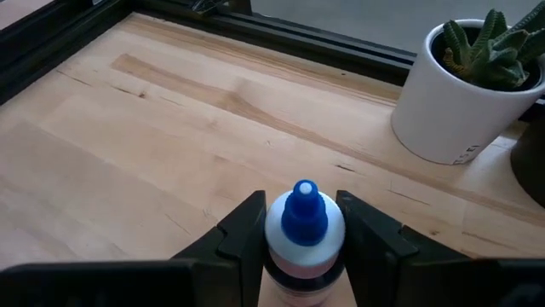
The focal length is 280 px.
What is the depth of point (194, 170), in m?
0.21
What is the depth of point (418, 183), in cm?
20.3
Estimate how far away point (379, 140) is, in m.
0.23
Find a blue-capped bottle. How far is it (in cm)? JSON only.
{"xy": [303, 221], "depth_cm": 7.8}
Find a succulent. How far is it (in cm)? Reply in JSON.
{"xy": [487, 63], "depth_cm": 14.6}
